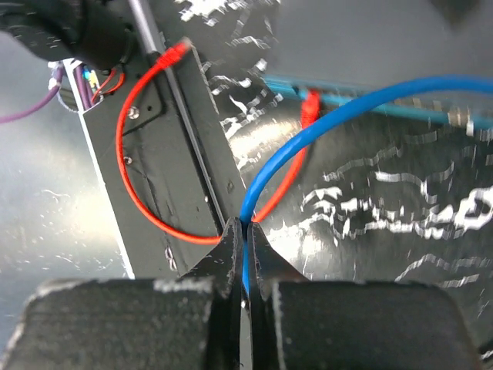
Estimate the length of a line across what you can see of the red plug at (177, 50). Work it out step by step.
Physical span ~ 4.2 cm
Opposite edges: (160, 66), (189, 40)
Span in the image = sqrt((189 - 160)**2 + (66 - 40)**2) = 39 px
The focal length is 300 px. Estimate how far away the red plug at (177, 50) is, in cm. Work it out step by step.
Distance from the camera = focal length * physical span / span in the image = 300 * 4.2 / 39 = 32.3 cm
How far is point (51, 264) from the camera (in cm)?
39.2
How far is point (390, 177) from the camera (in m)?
0.257
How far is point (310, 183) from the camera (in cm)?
28.0
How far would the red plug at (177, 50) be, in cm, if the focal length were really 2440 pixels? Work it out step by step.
Distance from the camera = focal length * physical span / span in the image = 2440 * 4.2 / 39 = 262.8 cm
